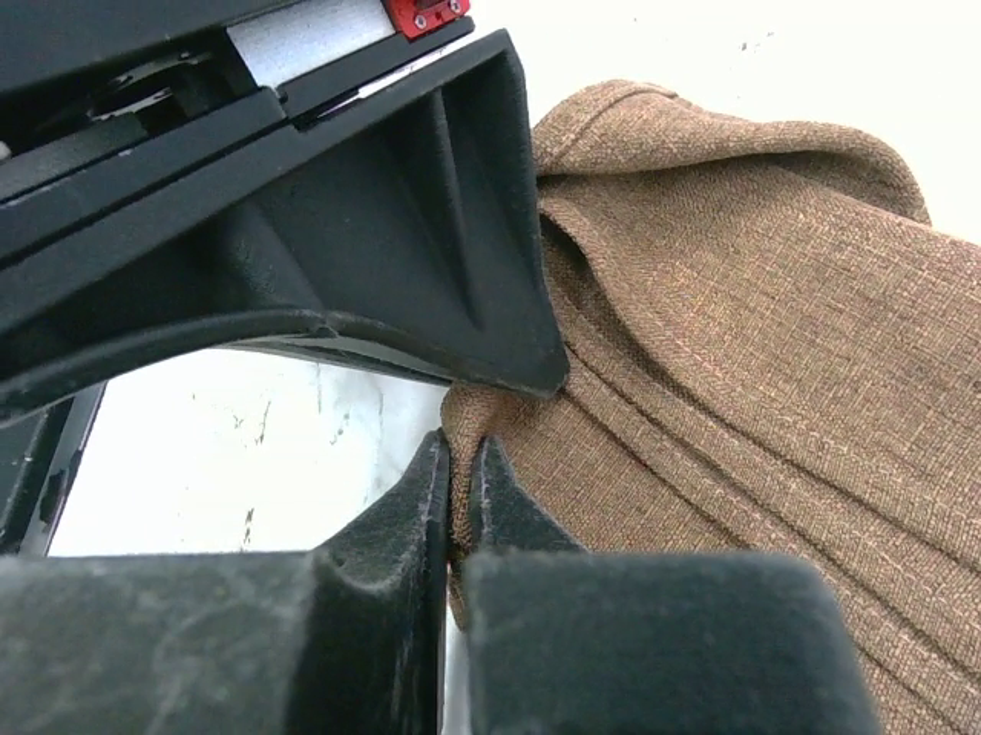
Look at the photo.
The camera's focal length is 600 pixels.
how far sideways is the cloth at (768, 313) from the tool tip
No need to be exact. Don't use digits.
right eight centimetres
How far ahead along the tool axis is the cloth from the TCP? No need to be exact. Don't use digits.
three centimetres
